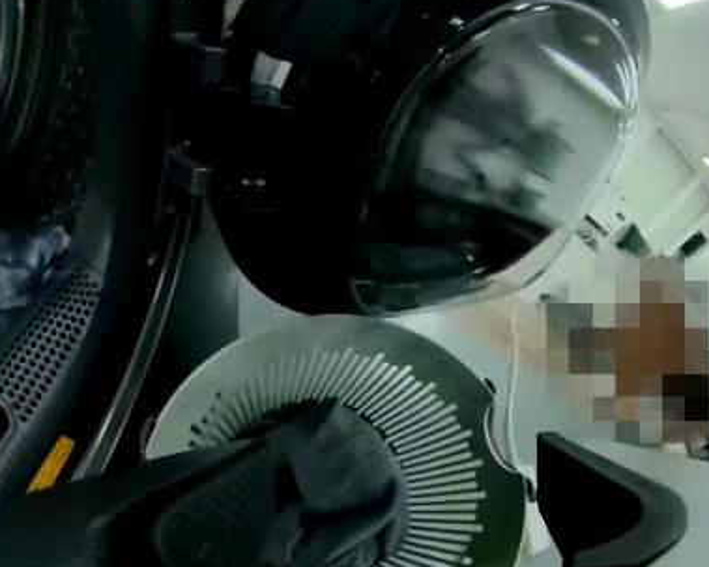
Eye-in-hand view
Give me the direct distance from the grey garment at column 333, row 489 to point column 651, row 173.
Roughly 288.2 inches

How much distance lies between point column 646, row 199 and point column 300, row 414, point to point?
Roughly 284.5 inches

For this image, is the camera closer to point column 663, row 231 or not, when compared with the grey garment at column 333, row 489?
No

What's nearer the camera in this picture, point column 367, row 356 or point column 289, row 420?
Point column 367, row 356

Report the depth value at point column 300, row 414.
Roughly 16.7 inches

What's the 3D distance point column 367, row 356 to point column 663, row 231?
Roughly 292.6 inches

